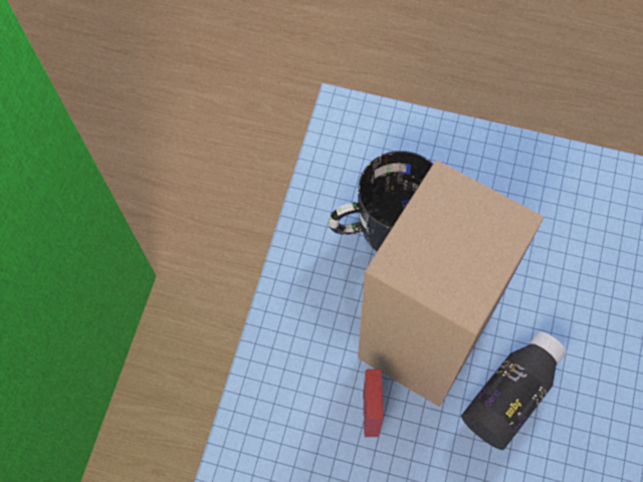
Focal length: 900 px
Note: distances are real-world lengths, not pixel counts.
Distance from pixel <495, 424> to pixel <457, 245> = 8.0 inches
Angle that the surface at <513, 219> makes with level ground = 0°
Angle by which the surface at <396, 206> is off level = 0°
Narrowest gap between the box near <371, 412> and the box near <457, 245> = 0.7 inches
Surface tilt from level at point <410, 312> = 90°
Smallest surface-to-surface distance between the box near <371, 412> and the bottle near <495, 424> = 2.7 inches
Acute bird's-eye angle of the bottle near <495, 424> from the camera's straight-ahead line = 43°
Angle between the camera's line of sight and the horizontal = 68°
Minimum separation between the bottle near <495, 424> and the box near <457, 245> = 0.7 inches
